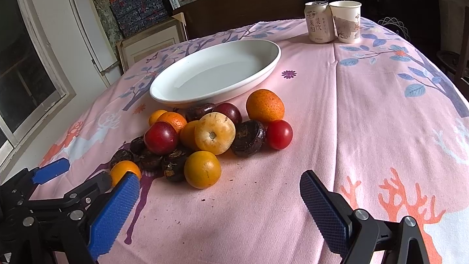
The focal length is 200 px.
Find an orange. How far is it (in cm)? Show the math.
Position in the image: (202, 170)
Opposite edges: (195, 152), (209, 186)
Apparent size = sqrt((209 - 195)**2 + (186 - 152)**2) = 37 px
Actual size ~ 3.6 cm
Distance from the camera = focal length * actual size / apparent size = 200 * 3.6 / 37 = 19.5 cm
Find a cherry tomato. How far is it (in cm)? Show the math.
Position in the image: (279, 133)
Opposite edges: (279, 119), (279, 149)
Apparent size = 149 - 119 = 30 px
Actual size ~ 3.0 cm
Distance from the camera = focal length * actual size / apparent size = 200 * 3.0 / 30 = 20.0 cm
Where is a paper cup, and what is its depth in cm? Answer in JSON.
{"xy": [346, 11], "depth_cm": 29.6}
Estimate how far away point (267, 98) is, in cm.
21.5
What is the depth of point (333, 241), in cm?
6.4
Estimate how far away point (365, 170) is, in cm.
14.3
